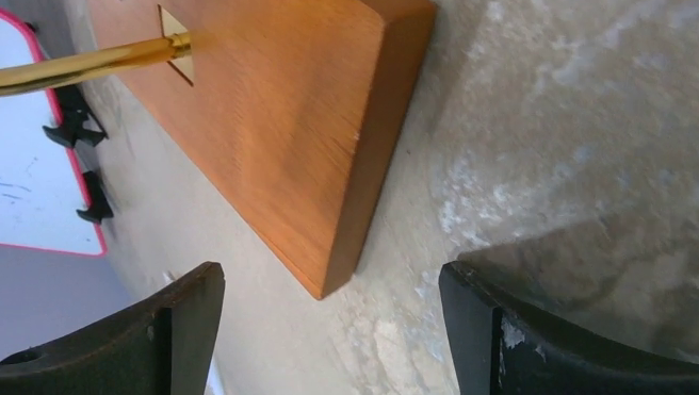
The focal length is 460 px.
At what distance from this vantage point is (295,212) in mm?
171

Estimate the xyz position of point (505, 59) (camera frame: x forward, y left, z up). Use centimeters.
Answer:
(11.0, -3.6, 3.2)

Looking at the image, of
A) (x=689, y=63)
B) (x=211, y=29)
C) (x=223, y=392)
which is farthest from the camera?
(x=223, y=392)

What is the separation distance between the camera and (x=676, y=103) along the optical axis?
8.8 cm

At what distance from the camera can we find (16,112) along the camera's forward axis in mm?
417

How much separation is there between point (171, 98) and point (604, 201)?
0.620ft

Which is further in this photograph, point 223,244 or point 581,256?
point 223,244

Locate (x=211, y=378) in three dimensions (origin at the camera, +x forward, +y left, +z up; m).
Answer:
(0.545, 0.168, -0.220)

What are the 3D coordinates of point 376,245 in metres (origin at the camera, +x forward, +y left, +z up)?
(0.178, -0.010, -0.019)

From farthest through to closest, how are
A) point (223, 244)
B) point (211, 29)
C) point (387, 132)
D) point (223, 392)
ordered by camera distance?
point (223, 392), point (223, 244), point (211, 29), point (387, 132)

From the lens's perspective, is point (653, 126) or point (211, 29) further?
point (211, 29)

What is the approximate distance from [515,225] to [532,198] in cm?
1.0

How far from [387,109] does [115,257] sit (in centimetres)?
73.9

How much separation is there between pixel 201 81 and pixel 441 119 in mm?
105

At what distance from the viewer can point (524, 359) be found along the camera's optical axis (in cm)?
8.5

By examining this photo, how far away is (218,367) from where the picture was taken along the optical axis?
0.49 metres

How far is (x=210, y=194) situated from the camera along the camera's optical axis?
29.3 centimetres

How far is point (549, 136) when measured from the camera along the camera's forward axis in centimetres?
10.9

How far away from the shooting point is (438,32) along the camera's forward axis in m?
0.12

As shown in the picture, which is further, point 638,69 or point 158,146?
point 158,146

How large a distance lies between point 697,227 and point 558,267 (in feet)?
0.11

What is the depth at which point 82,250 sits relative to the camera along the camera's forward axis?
0.65m

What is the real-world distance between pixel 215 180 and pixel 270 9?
10.2cm
